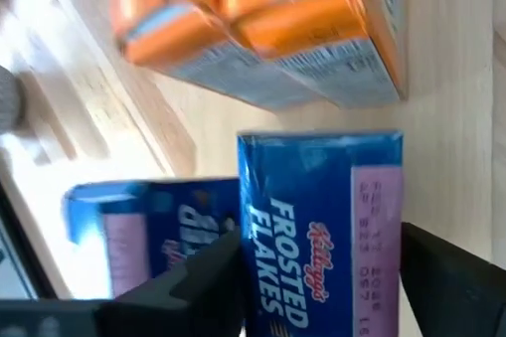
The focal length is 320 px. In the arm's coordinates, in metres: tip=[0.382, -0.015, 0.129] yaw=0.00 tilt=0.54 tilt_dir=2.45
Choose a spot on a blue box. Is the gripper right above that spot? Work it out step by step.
Blue box: at (318, 239)
Where the gripper would land: (329, 237)
Offset right in the image ≈ 0.008 m (measured in the arm's xy plane; from this camera angle, the point appears left of the landing spot)
Offset up in the image ≈ 0.006 m
Image right, in the arm's axes = (cos(yaw), sin(yaw)) = (cos(0.00), sin(0.00)) = (1.000, 0.000)
Image up, in the arm's axes = (-sin(yaw), cos(yaw)) = (0.000, 1.000)
Move = offset right × image right + offset up × image up = 0.008 × (1.000, 0.000) + 0.006 × (0.000, 1.000) = (0.008, 0.006) m
Goal = tip + move = (0.382, -0.015) + (0.008, 0.006) = (0.390, -0.009) m
Distance to move = √(0.008² + 0.006²) = 0.010 m
Lined up (within 0.02 m)? 0.010 < 0.02, so yes
